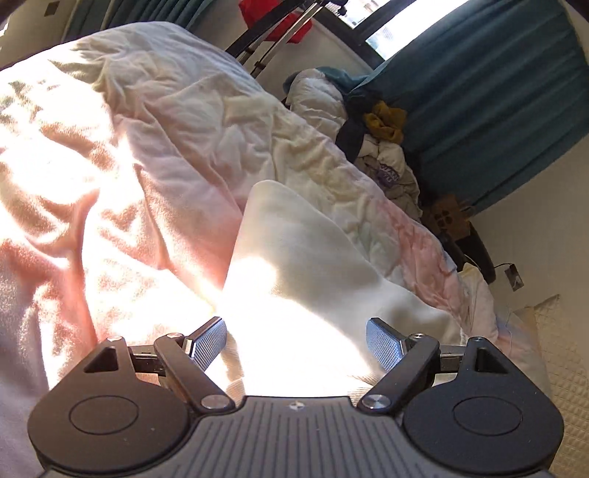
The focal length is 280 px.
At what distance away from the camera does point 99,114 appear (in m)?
0.198

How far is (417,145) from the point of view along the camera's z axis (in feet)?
5.113

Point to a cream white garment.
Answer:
(294, 265)

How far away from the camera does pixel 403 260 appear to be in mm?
588

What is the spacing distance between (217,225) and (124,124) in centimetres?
15.5

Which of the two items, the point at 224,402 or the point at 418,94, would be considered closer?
the point at 224,402

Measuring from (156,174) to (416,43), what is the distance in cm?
148.1

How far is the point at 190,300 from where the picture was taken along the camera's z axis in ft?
0.638

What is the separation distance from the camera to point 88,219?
161mm

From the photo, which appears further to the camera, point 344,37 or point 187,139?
point 344,37

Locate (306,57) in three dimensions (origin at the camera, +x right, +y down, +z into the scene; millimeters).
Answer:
(45, -1105, 1248)

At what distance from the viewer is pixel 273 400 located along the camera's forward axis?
6.0cm

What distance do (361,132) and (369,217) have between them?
74.3 cm

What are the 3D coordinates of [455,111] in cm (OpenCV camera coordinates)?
(99.3, -90.0, 133.4)

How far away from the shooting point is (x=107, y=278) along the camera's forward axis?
154 mm

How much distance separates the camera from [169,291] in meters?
0.185

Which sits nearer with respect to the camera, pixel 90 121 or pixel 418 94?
pixel 90 121

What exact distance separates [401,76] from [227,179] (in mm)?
1400
